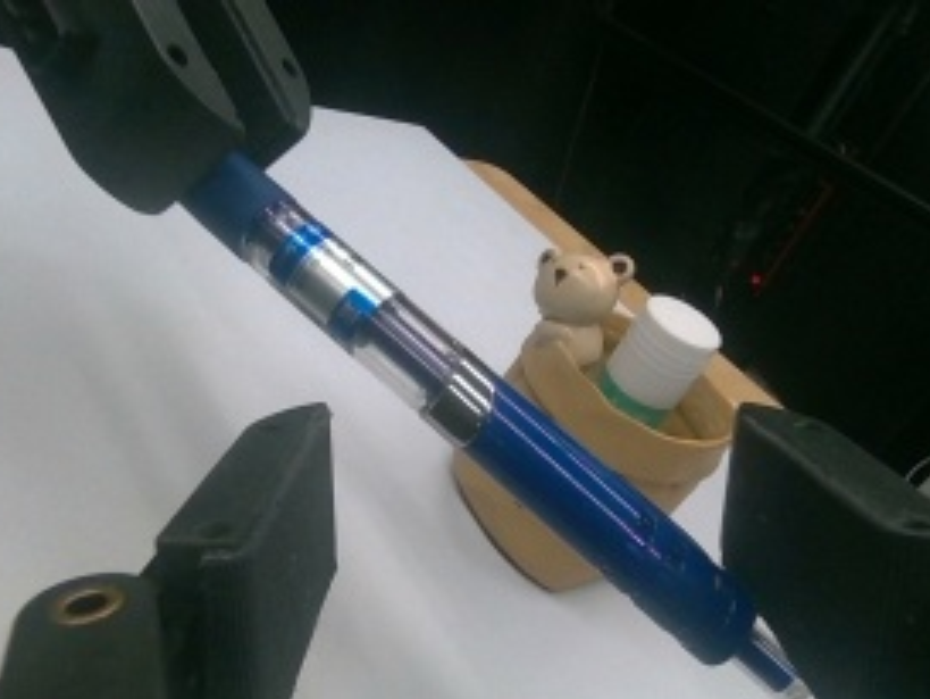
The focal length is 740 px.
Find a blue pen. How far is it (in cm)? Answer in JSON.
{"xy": [577, 492], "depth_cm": 8.8}
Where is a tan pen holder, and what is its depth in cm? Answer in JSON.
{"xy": [665, 458], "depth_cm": 22.7}
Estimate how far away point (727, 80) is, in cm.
136.7
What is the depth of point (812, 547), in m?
0.08
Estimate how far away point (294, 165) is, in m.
0.47
